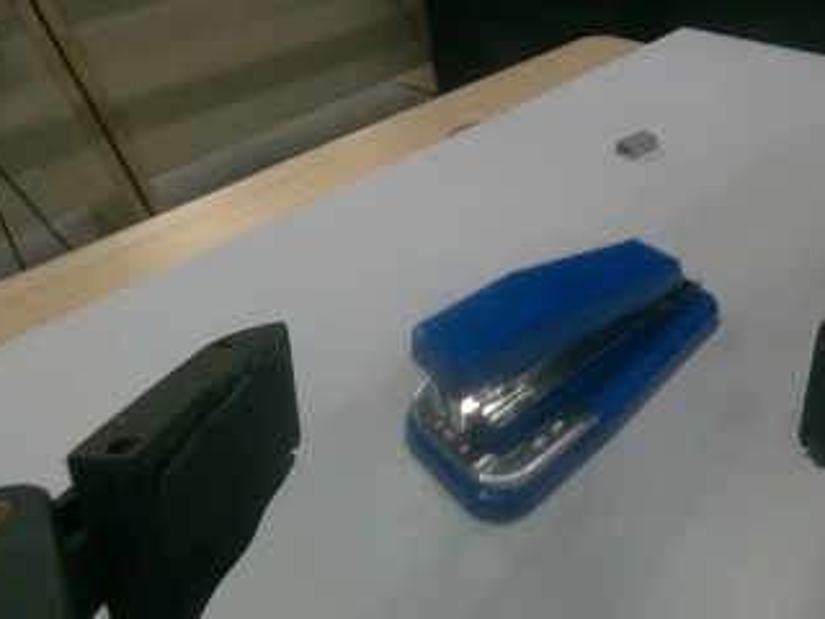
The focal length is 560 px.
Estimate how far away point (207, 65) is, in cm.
126.1
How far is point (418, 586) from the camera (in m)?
0.164
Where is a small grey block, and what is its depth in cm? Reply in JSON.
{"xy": [635, 145], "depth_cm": 34.1}
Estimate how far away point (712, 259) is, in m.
0.268
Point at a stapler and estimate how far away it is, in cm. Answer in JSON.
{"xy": [547, 354], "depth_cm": 17.5}
